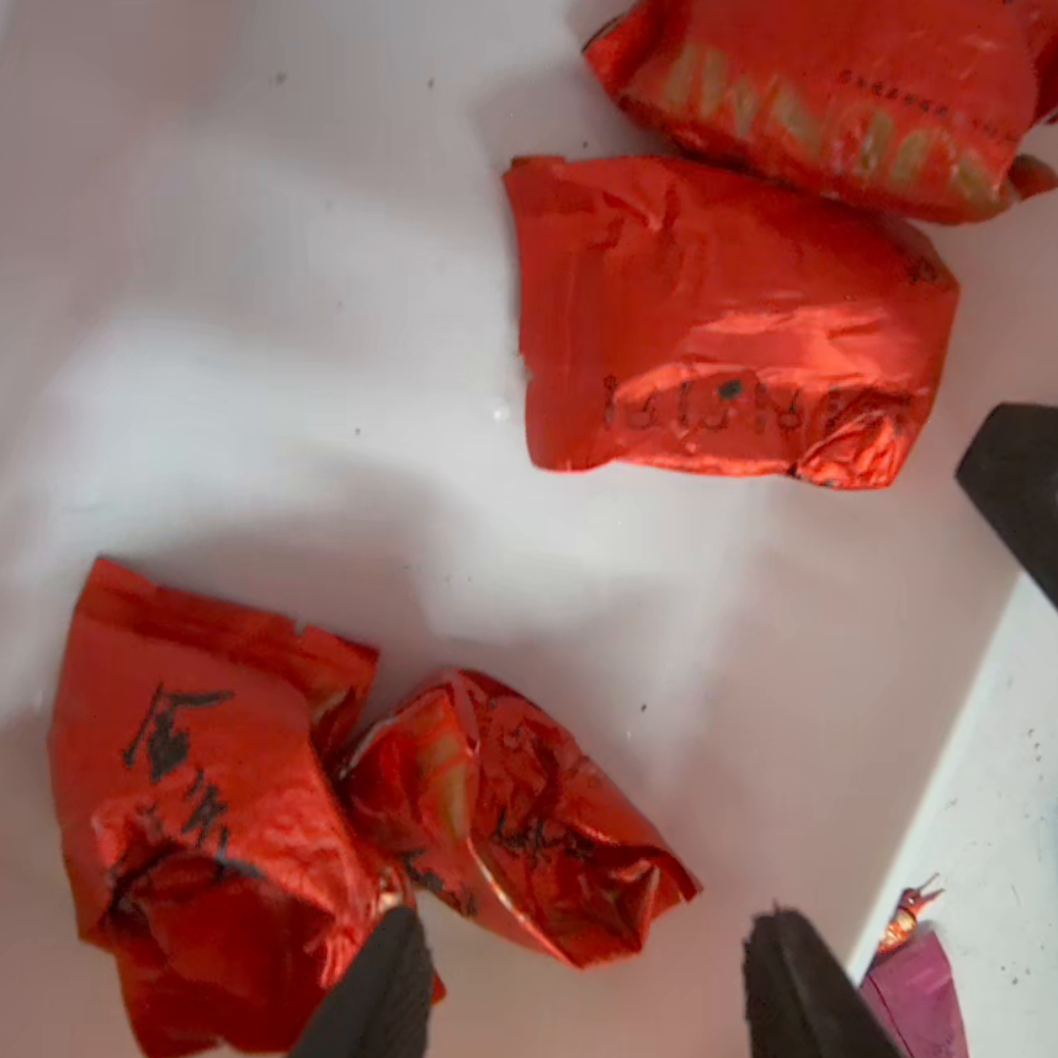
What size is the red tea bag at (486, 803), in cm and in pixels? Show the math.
Actual size ≈ 6.3 cm
Edge pixels: (387, 719), (646, 938)
Apparent size = √((646 − 387)² + (938 − 719)²) = 339 px
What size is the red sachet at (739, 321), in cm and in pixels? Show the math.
Actual size ≈ 7.8 cm
Edge pixels: (522, 308), (948, 334)
Apparent size = √((948 − 522)² + (334 − 308)²) = 427 px
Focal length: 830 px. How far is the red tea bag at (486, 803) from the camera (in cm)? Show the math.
Depth = focal length × actual size / apparent size = 830 × 6.3 / 339 = 15.4 cm
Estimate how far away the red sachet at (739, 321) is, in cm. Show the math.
Depth = focal length × actual size / apparent size = 830 × 7.8 / 427 = 15.2 cm
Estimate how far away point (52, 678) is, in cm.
14.9
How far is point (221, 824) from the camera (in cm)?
13.0
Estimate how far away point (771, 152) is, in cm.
14.0
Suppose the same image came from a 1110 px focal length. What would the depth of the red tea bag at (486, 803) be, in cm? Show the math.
Depth = focal length × actual size / apparent size = 1110 × 6.3 / 339 = 20.6 cm
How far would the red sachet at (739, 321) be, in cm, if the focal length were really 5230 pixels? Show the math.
Depth = focal length × actual size / apparent size = 5230 × 7.8 / 427 = 95.5 cm
